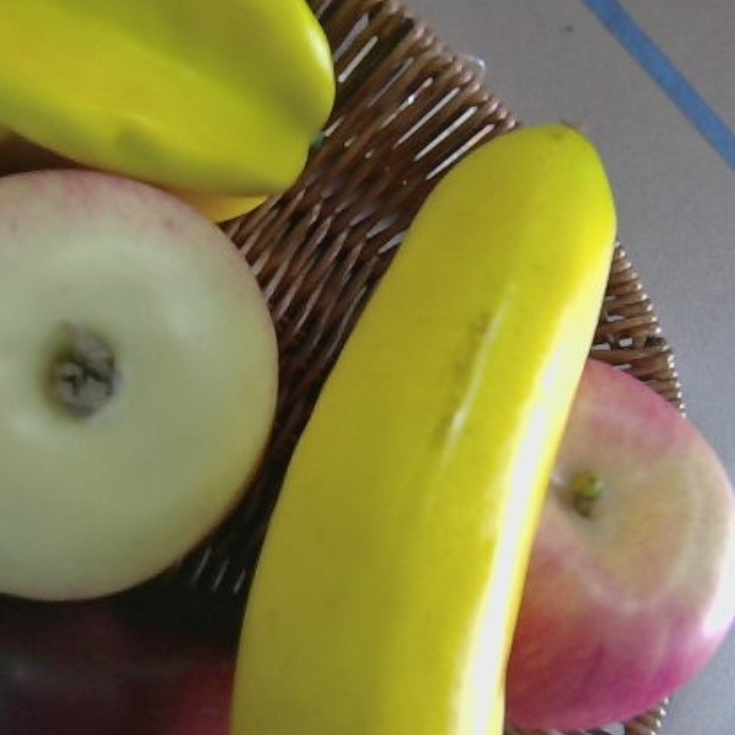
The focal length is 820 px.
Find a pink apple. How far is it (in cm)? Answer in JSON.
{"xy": [638, 565], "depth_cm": 12.8}
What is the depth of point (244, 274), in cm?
15.0
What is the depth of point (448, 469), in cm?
10.8
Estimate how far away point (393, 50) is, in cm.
19.2
